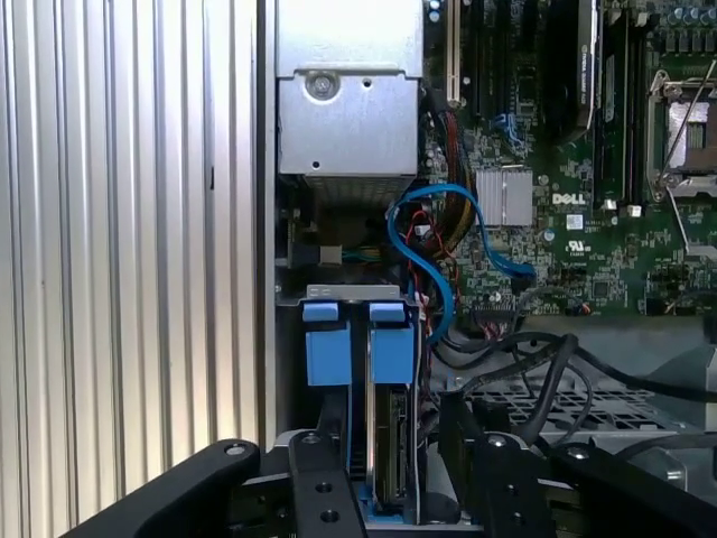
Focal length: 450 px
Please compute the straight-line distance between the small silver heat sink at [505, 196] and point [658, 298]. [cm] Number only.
15.1
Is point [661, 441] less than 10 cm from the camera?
no
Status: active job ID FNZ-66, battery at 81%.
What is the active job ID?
FNZ-66
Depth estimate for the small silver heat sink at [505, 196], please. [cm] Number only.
34.0
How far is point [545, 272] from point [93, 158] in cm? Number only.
37.4
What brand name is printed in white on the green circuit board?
DELL
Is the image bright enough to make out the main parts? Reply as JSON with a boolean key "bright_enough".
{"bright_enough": true}
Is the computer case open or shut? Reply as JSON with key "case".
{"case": "open"}
